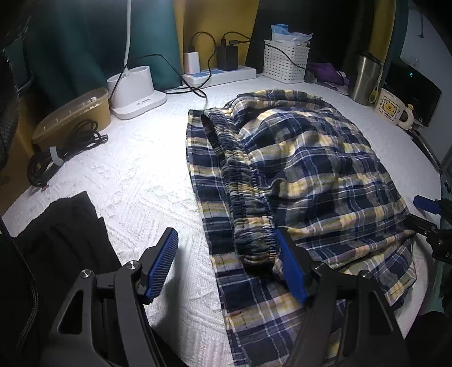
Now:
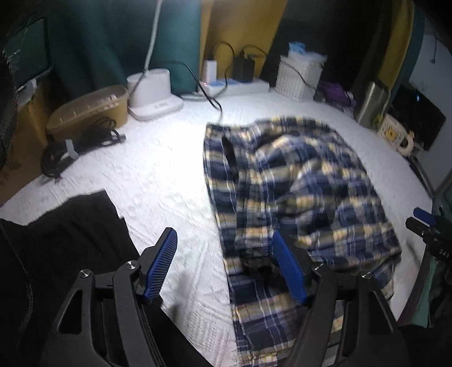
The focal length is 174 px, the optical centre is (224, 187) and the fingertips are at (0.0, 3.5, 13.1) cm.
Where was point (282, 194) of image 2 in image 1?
[274, 176]
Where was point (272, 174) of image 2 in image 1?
[260, 152]
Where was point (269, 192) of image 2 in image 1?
[260, 174]
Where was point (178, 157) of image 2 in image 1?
[160, 149]
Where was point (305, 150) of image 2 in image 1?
[297, 122]
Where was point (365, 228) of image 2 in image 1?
[377, 211]
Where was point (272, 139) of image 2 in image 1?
[258, 114]
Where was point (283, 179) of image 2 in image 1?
[274, 157]
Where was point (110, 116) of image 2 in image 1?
[91, 118]
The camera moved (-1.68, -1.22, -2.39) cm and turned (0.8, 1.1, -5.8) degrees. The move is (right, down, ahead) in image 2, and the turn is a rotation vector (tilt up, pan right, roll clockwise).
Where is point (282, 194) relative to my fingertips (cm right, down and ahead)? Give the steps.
In image 1: (274, 176)
Lens distortion: small
Corrected for the turn = (274, 176) rotated by (-0.8, -1.1, 5.8) degrees = (271, 183)
Shift in x = 271 - 282 = -11 px
Pixels from centre = 271 - 224 = 47 px
Depth = (focal length × move right - pixels from centre × move ahead) / shift = (174 × (-1.68) - 47 × (-2.39)) / (-11) = (-292.32 - (-112.33)) / (-11) = -179.99 / (-11) = 16.4 cm
Right of the camera = (x - centre x) × depth / focal length = (282 - 224) × 16.4 / 174 = 5.5 cm
Down from the camera = (y - centre y) × depth / focal length = (194 - 187) × 16.4 / 174 = 0.7 cm
Offset = (right, down, depth) - fingertips = (5.5, 0.7, 16.4) - (0.0, 3.5, 13.1) = (5.5, -2.8, 3.3) cm
Between the fingers? no
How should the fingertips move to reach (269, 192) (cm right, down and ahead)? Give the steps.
In image 1: (260, 174)
Lens distortion: too large to triangulate
Depth by eye ≈ 15.4 cm
Right of the camera = (x - centre x) × depth / focal length = (269 - 224) × 15.4 / 174 = 4.0 cm
Down from the camera = (y - centre y) × depth / focal length = (192 - 187) × 15.4 / 174 = 0.4 cm
Offset = (right, down, depth) - fingertips = (4.0, 0.4, 15.4) - (0.0, 3.5, 13.1) = (4.0, -3.1, 2.3) cm
Between the fingers? no
